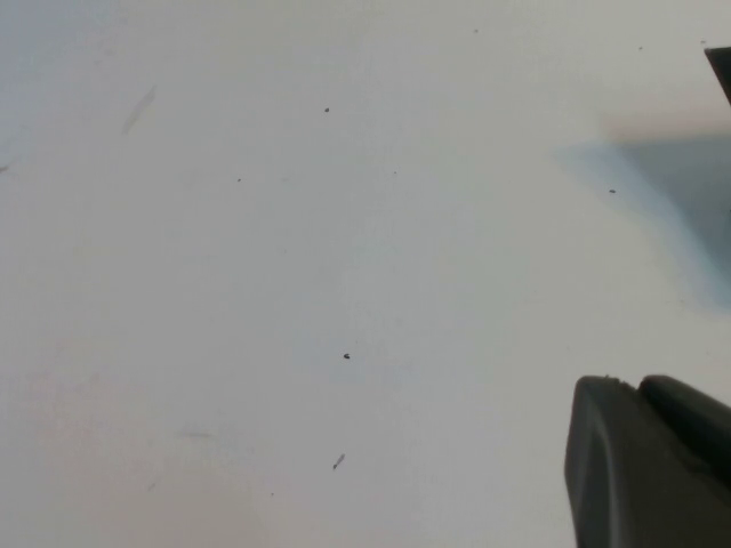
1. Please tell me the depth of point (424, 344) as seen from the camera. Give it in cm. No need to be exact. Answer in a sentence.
Point (424, 344) is at a depth of 32 centimetres.
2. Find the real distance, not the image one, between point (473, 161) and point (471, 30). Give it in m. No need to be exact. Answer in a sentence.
Point (473, 161) and point (471, 30) sit about 0.18 metres from each other.
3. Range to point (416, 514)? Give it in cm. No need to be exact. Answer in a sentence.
The z-distance from the camera to point (416, 514) is 26 centimetres.
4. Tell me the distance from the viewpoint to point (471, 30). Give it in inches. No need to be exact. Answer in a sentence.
From the viewpoint of this photo, point (471, 30) is 21 inches away.
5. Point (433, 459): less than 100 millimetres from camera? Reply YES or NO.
NO
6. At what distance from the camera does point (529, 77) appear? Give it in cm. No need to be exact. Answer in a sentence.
The range from the camera to point (529, 77) is 48 centimetres.
